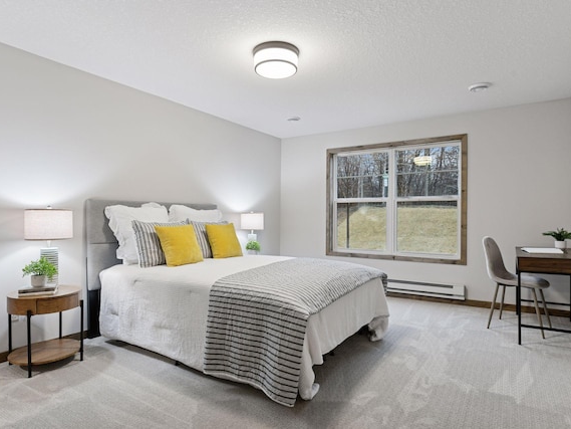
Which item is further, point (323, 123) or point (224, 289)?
point (323, 123)

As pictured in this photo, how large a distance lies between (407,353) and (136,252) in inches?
99.7

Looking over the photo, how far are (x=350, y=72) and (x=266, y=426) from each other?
2951 millimetres

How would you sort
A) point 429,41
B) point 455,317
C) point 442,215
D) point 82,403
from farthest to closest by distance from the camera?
point 442,215, point 455,317, point 429,41, point 82,403

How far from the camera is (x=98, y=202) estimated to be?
11.0 feet

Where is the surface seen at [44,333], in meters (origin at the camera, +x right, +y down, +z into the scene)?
(-2.07, 1.02, 3.03)

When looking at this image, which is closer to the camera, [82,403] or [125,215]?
[82,403]

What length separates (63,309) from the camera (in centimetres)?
264

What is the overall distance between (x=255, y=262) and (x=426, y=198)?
2872 mm

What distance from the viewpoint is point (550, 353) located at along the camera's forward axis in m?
3.02

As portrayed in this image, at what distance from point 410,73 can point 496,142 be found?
1867 millimetres

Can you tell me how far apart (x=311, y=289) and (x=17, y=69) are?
294cm

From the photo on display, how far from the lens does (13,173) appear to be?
2.85m

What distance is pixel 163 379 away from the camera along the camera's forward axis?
249 cm

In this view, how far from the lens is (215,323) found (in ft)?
7.74

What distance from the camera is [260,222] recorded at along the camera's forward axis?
5089 millimetres

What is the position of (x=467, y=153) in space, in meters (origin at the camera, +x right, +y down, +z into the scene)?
(2.35, -0.79, 4.66)

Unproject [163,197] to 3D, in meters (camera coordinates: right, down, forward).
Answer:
(-1.41, -0.20, 4.09)

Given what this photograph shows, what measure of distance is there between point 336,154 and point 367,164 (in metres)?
0.54

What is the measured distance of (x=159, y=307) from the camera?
2741 millimetres

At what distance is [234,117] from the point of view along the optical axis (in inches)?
191

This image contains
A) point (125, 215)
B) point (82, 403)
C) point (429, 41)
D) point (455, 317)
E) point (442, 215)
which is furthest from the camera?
point (442, 215)

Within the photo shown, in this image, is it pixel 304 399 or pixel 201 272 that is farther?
pixel 201 272
